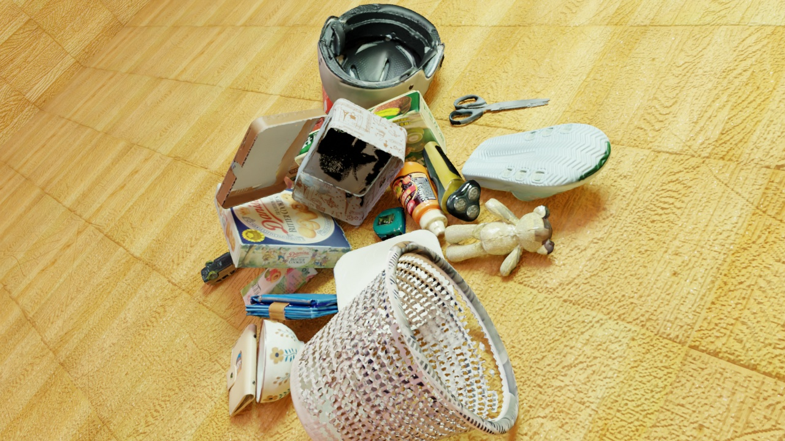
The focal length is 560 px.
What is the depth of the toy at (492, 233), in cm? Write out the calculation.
Opposite edges: (444, 235), (552, 235)
True size ≈ 14.6 cm
Apparent size = 552 − 444 = 108 px
Depth = focal length × true size / apparent size = 560 × 14.6 / 108 = 75.7 cm
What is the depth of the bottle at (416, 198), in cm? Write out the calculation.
Opposite edges: (406, 161), (438, 236)
True size ≈ 12.6 cm
Apparent size = √((438 − 406)² + (236 − 161)²) = 82 px
Depth = focal length × true size / apparent size = 560 × 12.6 / 82 = 86.0 cm
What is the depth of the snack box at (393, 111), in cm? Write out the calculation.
Opposite edges: (297, 165), (430, 110)
True size ≈ 24.6 cm
Apparent size = √((430 − 297)² + (165 − 110)²) = 144 px
Depth = focal length × true size / apparent size = 560 × 24.6 / 144 = 95.7 cm
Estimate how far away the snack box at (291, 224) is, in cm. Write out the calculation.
Opposite edges: (222, 228), (342, 229)
True size ≈ 19.4 cm
Apparent size = √((342 − 222)² + (229 − 228)²) = 120 px
Depth = focal length × true size / apparent size = 560 × 19.4 / 120 = 90.5 cm
